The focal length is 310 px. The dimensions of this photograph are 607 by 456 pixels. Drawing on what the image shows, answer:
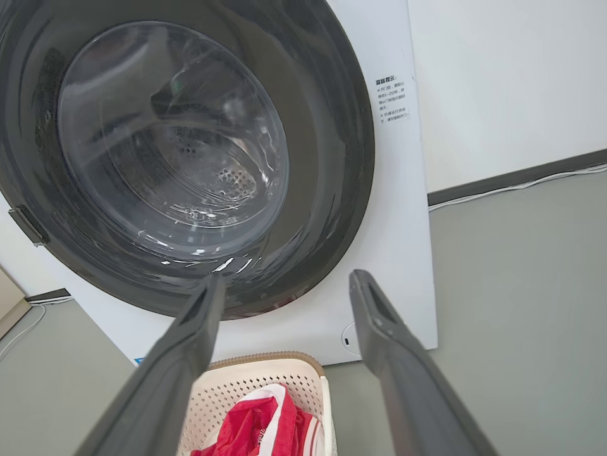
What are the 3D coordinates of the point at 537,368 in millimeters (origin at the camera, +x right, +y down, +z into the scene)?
(382, 228, 497)

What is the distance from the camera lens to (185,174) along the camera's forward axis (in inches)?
17.16

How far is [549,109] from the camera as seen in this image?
2.909 ft

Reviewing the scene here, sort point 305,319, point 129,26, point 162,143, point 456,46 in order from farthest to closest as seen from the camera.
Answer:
point 456,46 > point 305,319 > point 162,143 > point 129,26

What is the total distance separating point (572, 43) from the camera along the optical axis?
2.701 ft

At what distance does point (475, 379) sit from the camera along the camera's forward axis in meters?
0.508

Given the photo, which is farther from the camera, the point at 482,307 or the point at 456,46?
the point at 456,46

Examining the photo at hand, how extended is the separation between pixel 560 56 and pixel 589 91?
129 mm

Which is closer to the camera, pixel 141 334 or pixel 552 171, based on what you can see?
pixel 141 334

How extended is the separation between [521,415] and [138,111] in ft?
2.247

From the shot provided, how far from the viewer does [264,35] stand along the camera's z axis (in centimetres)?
30.5

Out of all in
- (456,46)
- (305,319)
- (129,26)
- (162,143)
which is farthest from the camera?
(456,46)

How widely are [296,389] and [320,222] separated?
293 mm

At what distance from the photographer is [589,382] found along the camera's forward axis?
0.455 metres

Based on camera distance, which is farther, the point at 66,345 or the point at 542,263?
the point at 66,345

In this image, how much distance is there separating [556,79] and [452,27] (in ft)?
1.070

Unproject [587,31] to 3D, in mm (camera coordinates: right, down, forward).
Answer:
(707, -488, 803)

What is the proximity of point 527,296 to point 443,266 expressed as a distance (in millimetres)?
188

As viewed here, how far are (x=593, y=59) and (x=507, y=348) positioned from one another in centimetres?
80.9

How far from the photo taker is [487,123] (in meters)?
0.922

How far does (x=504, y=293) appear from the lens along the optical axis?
0.648 m

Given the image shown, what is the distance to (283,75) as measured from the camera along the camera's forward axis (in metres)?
0.325

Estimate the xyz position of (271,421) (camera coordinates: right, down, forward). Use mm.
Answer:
(-48, 295, 443)
